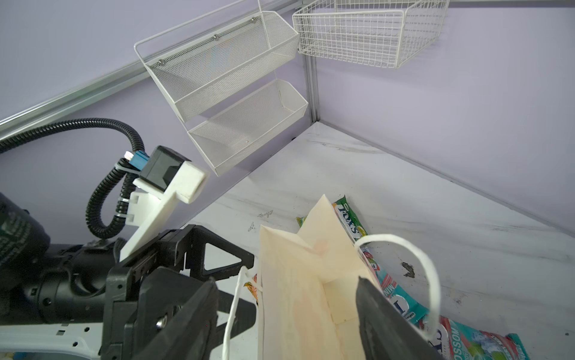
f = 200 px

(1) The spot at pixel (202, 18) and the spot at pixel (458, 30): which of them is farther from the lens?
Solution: spot at pixel (202, 18)
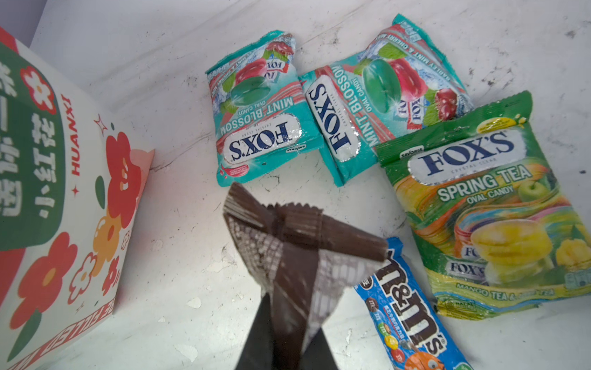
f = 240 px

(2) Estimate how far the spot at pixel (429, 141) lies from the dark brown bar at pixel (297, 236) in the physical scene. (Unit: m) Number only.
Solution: 0.208
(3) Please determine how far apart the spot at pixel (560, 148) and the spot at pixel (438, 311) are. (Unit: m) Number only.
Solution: 0.184
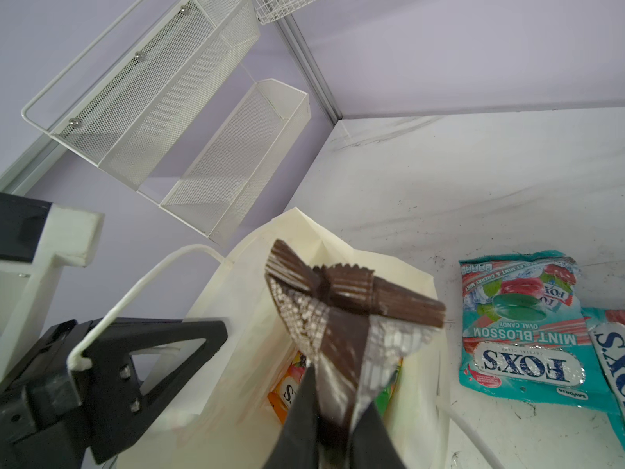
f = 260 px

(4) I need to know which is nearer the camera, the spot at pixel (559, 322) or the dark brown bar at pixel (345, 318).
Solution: dark brown bar at pixel (345, 318)
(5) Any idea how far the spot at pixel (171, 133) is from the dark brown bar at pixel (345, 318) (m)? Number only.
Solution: 0.421
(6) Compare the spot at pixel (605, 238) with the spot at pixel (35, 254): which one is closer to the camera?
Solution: spot at pixel (35, 254)
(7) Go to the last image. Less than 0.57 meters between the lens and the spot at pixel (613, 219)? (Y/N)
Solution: Y.
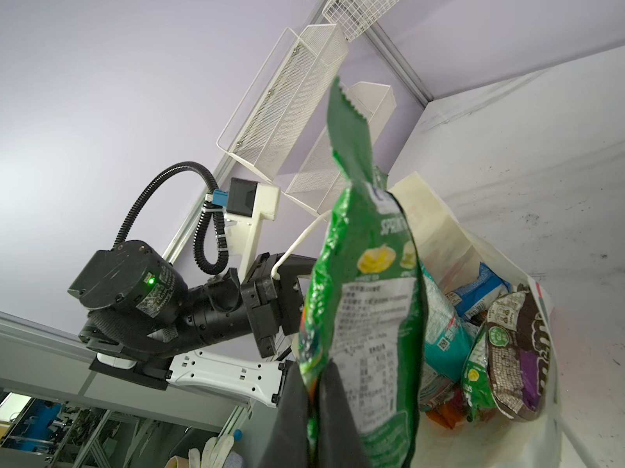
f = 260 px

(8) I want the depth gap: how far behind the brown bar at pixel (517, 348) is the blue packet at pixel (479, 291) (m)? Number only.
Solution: 0.069
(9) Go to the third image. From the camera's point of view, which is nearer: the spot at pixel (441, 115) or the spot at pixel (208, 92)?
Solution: spot at pixel (208, 92)
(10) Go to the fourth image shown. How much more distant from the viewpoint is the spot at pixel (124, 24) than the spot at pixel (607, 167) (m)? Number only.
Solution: 0.154
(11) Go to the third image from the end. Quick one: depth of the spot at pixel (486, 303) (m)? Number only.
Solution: 0.202
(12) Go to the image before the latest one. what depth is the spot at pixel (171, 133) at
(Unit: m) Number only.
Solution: 0.399
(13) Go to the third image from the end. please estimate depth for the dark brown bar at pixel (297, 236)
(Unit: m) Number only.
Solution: 0.080
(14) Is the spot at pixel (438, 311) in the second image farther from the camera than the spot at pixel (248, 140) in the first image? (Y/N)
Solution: N.
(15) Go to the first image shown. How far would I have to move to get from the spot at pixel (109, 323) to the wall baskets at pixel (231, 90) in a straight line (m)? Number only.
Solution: 0.420
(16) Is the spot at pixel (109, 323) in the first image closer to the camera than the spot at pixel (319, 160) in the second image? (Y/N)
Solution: Y.
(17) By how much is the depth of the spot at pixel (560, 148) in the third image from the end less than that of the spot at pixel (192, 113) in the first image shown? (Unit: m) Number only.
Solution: 0.192
